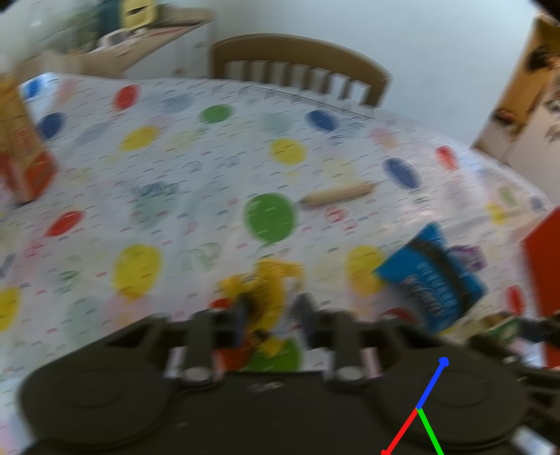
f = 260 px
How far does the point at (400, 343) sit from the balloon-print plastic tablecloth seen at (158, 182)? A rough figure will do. ~231 millimetres.
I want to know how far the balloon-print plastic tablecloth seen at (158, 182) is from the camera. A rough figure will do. ~224 millimetres.
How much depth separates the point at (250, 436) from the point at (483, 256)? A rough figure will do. ~189 millimetres.
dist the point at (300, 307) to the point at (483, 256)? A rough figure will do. ~251 millimetres.
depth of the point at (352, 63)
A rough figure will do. ~512 millimetres.
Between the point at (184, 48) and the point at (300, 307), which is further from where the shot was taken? The point at (184, 48).
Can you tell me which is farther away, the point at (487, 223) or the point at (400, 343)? The point at (487, 223).
